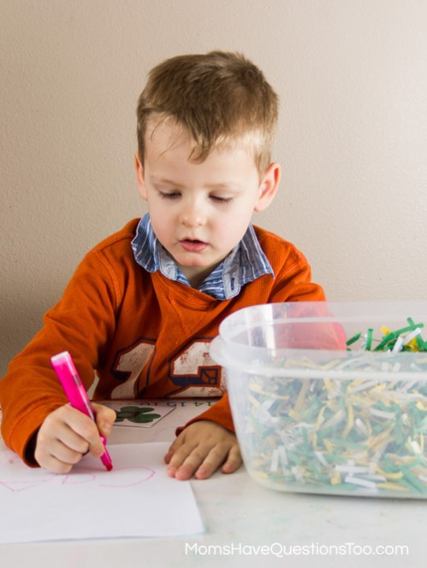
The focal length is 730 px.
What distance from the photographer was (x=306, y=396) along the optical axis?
0.57 m

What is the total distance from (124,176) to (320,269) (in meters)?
0.37

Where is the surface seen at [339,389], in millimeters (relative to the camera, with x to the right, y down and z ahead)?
(96, 81, 560)

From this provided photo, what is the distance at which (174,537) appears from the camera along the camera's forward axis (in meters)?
0.53

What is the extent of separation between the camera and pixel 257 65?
3.86ft

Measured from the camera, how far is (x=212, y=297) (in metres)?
0.93

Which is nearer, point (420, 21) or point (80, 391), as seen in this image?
point (80, 391)

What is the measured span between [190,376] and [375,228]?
1.60ft

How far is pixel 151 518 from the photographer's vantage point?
21.8 inches

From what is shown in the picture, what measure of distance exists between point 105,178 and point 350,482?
0.74 m

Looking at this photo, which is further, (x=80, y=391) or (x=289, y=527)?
(x=80, y=391)

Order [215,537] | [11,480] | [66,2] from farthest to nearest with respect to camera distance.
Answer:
[66,2] → [11,480] → [215,537]

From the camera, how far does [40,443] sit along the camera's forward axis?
2.18 feet

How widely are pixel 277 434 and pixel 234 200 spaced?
34 centimetres

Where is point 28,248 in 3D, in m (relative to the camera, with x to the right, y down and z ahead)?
(-0.30, -0.06, 1.19)

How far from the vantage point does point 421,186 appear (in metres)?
1.25

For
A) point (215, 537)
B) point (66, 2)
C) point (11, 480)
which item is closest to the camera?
point (215, 537)

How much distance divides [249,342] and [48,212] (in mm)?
592

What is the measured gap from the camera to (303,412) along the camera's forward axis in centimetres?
57

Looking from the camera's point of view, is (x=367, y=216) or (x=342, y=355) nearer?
(x=342, y=355)

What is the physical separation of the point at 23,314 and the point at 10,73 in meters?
0.38

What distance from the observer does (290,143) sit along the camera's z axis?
120 cm

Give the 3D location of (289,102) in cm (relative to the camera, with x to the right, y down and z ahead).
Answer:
(12, -30, 119)
